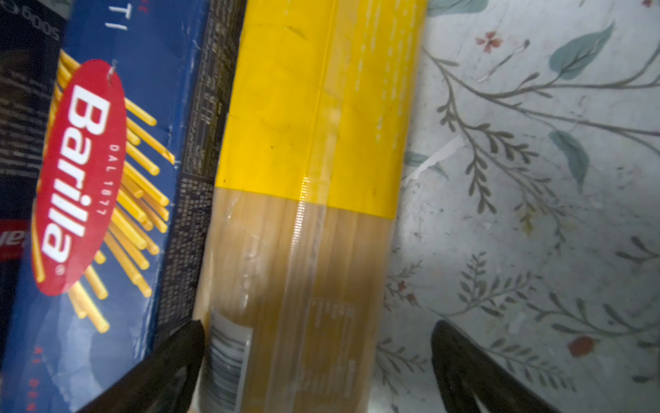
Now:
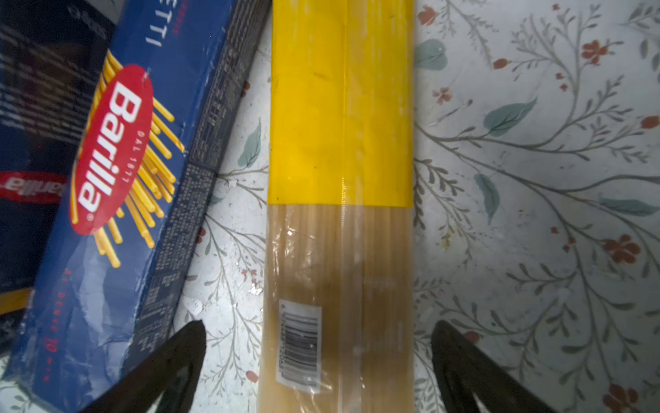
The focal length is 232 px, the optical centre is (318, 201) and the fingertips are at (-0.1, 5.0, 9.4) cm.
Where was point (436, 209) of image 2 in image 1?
[507, 185]
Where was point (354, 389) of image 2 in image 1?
out of view
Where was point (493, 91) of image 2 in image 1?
[555, 24]
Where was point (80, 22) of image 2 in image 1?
[20, 19]
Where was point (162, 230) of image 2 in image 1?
[159, 270]
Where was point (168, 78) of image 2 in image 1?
[141, 71]
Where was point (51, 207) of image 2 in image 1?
[12, 264]
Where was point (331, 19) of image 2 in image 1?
out of view
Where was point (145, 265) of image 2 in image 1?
[143, 321]
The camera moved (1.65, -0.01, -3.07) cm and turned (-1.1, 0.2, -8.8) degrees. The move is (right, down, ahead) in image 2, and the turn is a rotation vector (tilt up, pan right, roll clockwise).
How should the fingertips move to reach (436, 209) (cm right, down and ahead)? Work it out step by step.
Match in image 1: (507, 185)
Lens distortion: small
Corrected for the turn = (507, 185) rotated by (1.1, -0.2, 8.8) degrees = (506, 210)
Disparity in x = 506 - 436 = 70 px
Pixels from centre = 506 - 318 = 188 px
Depth = (focal length · move right - pixels from centre · move ahead) / disparity = (232 · 1.65 - 188 · (-3.07)) / 70 = (382.8 - (-577.16)) / 70 = 959.96 / 70 = 13.7 cm
Right of the camera = (x - centre x) · depth / focal length = (436 - 318) · 13.7 / 232 = 7.0 cm
Down from the camera = (y - centre y) · depth / focal length = (209 - 201) · 13.7 / 232 = 0.5 cm
Offset = (right, down, depth) - fingertips = (7.0, 0.5, 13.7) - (-0.1, 5.0, 9.4) = (7.1, -4.5, 4.3) cm
Would closing now pinch that exact spot? no
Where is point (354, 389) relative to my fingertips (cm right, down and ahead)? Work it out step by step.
Match in image 1: out of view, so can't triangulate
Depth by eye ≈ 11.4 cm
Right of the camera ≈ 1.8 cm
Down from the camera ≈ 8.7 cm
Offset = (right, down, depth) - fingertips = (1.8, 8.7, 11.4) - (-0.1, 5.0, 9.4) = (1.9, 3.7, 2.0) cm
Would closing now pinch that exact spot? no
